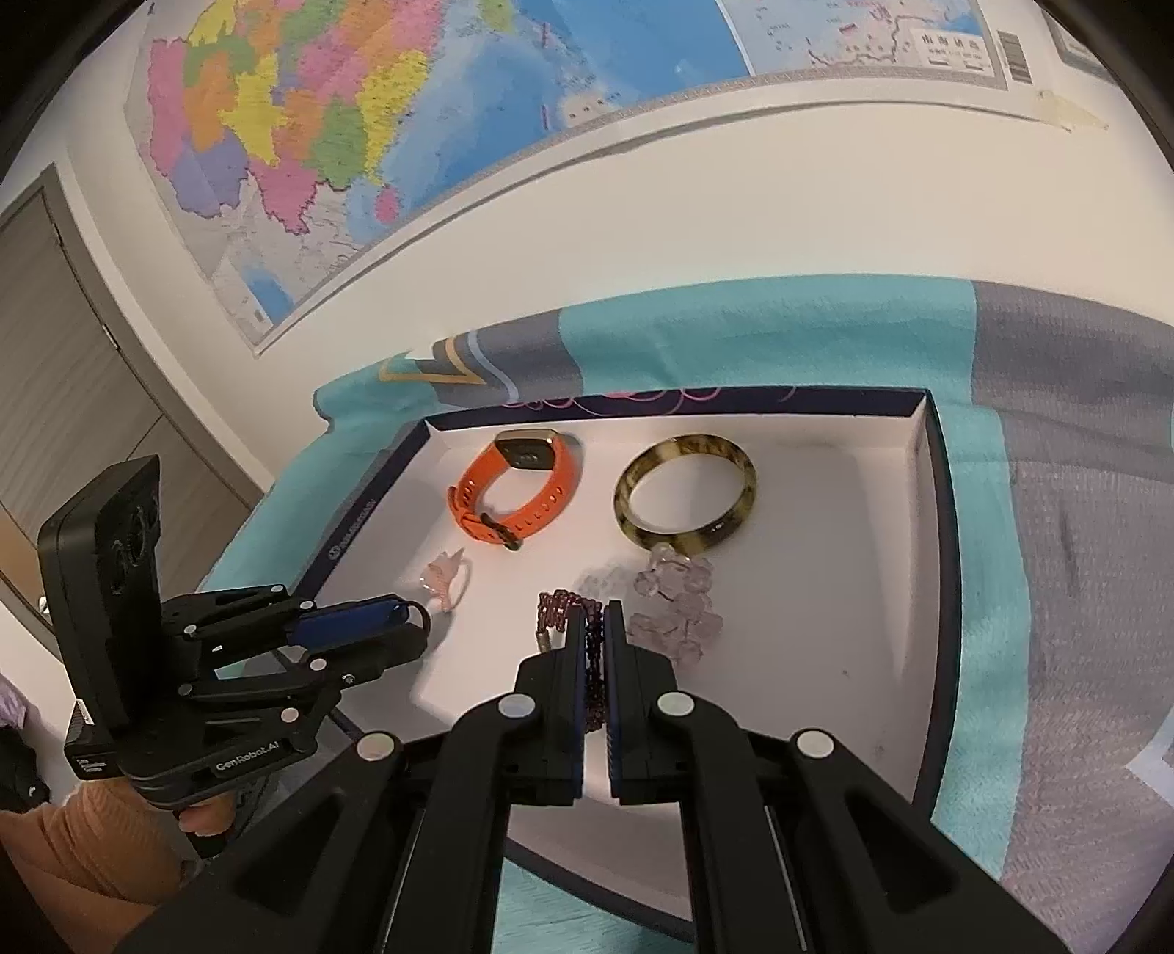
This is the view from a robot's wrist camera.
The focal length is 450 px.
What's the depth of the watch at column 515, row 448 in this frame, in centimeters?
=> 23.7 cm
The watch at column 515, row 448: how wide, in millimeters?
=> 65 mm
